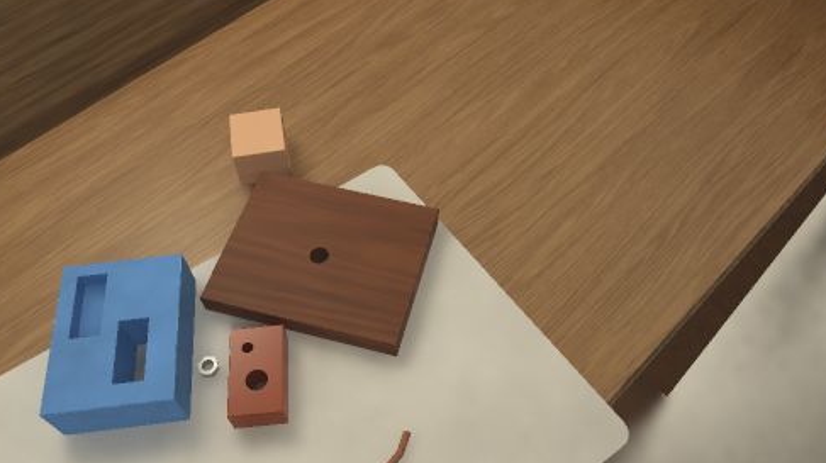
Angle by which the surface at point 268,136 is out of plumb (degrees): 90
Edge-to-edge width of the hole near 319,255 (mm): 14
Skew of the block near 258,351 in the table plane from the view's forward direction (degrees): 5
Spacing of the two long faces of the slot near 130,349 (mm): 21
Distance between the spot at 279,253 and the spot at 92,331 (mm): 141
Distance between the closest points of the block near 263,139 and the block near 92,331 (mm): 97
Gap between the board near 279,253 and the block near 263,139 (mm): 4
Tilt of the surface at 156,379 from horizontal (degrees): 0
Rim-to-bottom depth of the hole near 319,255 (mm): 12
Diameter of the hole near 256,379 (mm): 15
